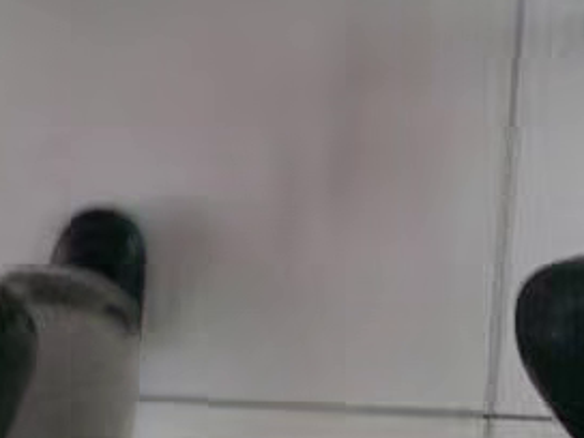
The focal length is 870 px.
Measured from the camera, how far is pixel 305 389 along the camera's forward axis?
634 millimetres

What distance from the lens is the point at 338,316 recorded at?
633 millimetres

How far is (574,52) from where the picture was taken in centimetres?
63.3

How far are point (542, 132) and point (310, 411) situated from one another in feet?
0.844

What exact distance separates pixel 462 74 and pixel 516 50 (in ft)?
0.132

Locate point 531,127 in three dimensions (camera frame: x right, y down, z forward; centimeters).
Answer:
(16.5, -6.4, 63.4)

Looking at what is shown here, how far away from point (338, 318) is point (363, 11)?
21.8cm

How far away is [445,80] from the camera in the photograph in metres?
0.631

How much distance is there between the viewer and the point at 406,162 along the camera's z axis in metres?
0.632

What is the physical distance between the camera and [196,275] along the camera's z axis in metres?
0.627

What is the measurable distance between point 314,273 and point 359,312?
42mm

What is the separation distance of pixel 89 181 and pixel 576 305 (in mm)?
558

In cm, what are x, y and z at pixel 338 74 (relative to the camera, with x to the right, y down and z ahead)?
(3.1, -10.3, 62.8)

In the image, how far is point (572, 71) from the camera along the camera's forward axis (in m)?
0.633

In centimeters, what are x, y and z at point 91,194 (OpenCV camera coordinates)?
(-14.6, -1.8, 62.2)

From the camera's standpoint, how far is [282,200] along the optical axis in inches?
24.76

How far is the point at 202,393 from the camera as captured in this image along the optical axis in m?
0.632
